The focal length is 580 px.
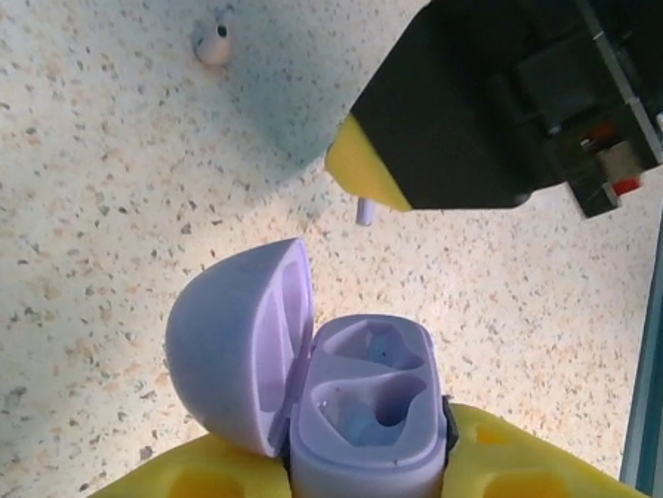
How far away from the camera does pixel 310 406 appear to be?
0.075m

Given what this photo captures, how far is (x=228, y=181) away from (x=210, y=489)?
153 millimetres

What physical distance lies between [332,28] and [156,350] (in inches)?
7.31

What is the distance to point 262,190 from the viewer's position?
221 millimetres

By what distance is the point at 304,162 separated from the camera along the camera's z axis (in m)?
0.239

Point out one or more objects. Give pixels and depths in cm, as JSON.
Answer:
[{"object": "socket", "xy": [382, 400], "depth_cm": 8.1}, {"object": "open charging case", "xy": [363, 435], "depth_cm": 7.7}]

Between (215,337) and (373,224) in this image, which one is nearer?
(215,337)

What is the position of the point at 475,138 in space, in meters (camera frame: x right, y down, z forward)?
(0.039, -0.030, 0.154)

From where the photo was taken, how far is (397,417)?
0.082 m

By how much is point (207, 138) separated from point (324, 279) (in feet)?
0.224

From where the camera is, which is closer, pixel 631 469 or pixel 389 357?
pixel 389 357

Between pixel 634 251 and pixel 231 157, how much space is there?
0.303 meters

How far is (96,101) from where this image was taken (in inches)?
7.64

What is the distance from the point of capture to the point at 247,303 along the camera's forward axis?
7.2 cm

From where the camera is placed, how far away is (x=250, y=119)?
9.08 inches

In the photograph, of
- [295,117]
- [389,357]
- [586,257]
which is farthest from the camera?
[586,257]

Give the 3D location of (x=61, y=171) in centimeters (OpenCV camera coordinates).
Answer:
(-8.2, -2.4, 17.8)

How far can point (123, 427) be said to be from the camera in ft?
0.530
